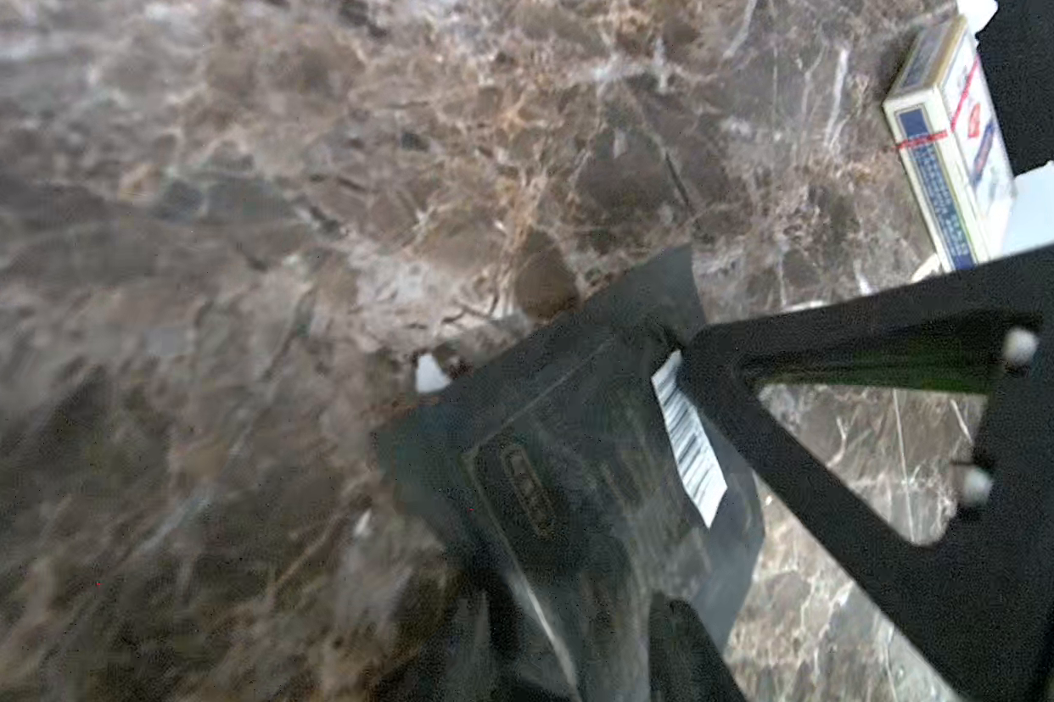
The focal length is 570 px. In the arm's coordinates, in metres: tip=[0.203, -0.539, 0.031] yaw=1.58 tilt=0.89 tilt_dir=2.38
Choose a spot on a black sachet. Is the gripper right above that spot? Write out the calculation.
Black sachet: at (589, 495)
Where the gripper would land: (552, 617)
Error right in the picture ≈ 0.009 m
Error up in the picture ≈ 0.018 m
Picture right, in the arm's axes = (cos(yaw), sin(yaw)) = (cos(1.58), sin(1.58)) = (-0.009, 1.000)
Picture up, in the arm's axes = (-sin(yaw), cos(yaw)) = (-1.000, -0.009)
Move = error right × picture right + error up × picture up = 0.009 × (-0.009, 1.000) + 0.018 × (-1.000, -0.009) = (-0.018, 0.009) m
New position = tip + move = (0.203, -0.539) + (-0.018, 0.009) = (0.185, -0.530) m
Length of the move = √((-0.018)² + 0.009²) = 0.02012 m
Lined up (within 0.02 m)? 0.02012 ≥ 0.02, so no
